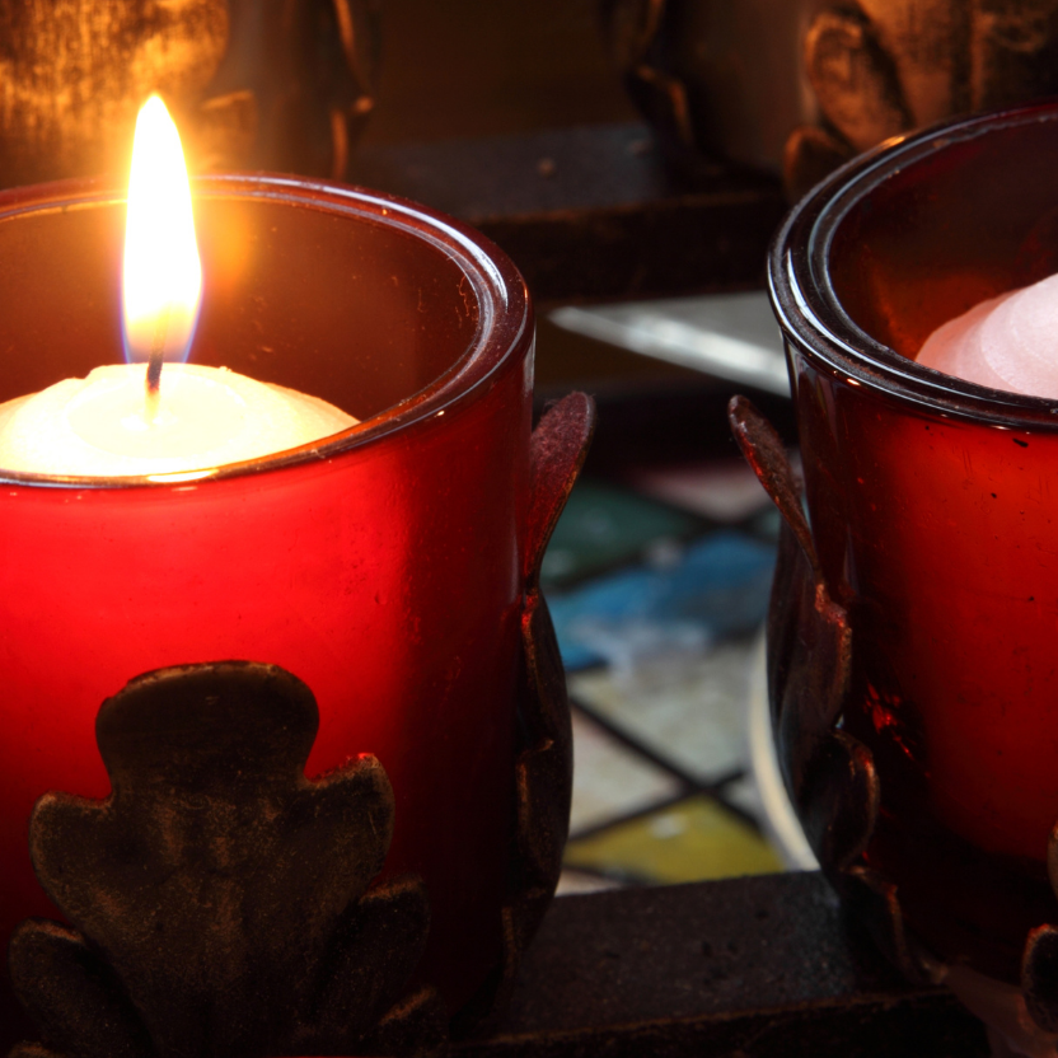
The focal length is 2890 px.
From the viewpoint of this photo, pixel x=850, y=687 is 9.9 in away.
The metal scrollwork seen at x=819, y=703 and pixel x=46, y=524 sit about 2.8 in from each other.
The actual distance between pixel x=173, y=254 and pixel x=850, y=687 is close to 2.7 in.
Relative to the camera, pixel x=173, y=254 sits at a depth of 9.9 in.
